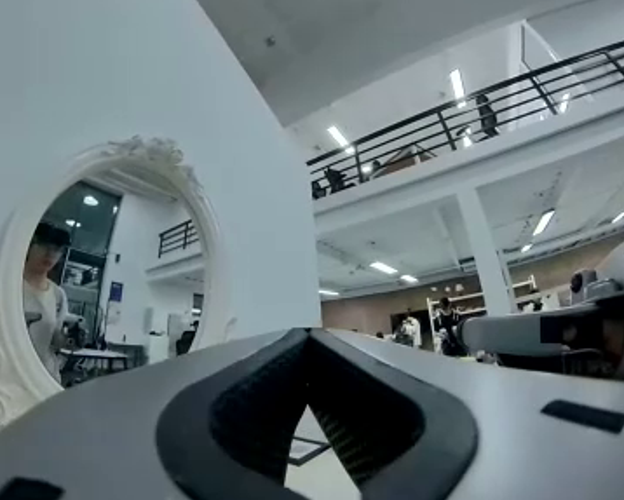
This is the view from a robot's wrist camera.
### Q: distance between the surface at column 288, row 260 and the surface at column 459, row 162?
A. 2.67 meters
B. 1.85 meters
A

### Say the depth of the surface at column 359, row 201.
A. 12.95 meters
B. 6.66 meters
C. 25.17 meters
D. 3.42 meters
D

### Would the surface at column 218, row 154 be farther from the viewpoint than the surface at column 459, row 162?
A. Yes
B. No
B

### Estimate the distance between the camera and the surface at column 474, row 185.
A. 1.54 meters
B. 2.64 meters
B

